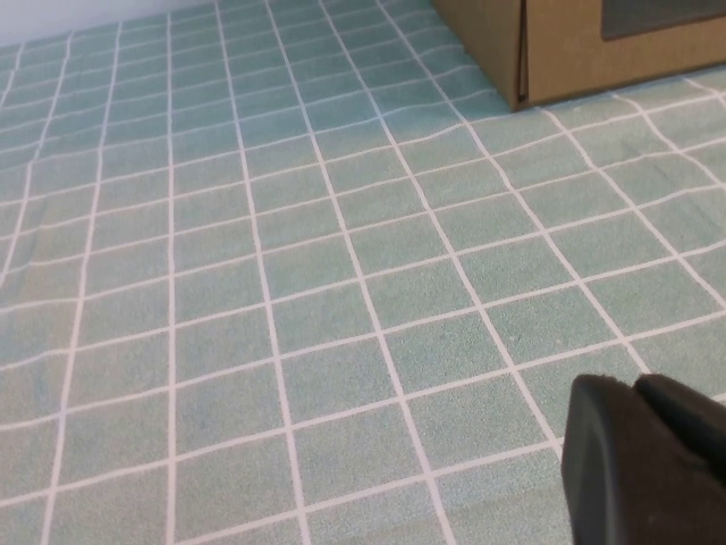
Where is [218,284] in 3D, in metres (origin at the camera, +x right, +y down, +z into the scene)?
(-0.071, 0.001, 0.357)

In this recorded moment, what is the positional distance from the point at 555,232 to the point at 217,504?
206mm

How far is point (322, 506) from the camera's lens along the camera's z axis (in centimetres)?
25.0

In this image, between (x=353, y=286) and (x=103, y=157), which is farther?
(x=103, y=157)

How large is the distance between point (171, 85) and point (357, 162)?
21.5 centimetres

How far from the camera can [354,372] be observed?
0.297 meters

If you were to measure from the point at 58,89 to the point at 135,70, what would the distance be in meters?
0.066

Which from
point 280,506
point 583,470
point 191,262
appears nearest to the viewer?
point 583,470

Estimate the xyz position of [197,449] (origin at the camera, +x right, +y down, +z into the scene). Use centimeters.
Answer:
(-6.4, 6.8, 27.9)

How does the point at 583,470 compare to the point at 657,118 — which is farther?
the point at 657,118

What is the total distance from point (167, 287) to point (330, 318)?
0.095 m

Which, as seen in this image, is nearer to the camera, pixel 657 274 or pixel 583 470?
pixel 583 470

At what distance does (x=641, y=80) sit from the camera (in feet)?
1.414

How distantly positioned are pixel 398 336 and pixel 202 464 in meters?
0.100

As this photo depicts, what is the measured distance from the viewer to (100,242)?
1.318ft

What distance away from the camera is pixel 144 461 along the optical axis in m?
0.278

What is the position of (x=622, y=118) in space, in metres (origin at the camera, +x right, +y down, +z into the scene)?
(0.159, -0.097, 0.414)

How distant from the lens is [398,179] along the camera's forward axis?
1.327 feet

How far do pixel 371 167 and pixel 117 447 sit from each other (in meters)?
0.221

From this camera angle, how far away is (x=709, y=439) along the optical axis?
0.082 metres

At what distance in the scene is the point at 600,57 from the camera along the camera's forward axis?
16.25 inches

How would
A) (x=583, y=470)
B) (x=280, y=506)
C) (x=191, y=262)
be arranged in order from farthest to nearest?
(x=191, y=262) → (x=280, y=506) → (x=583, y=470)

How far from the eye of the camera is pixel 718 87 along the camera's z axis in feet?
1.380
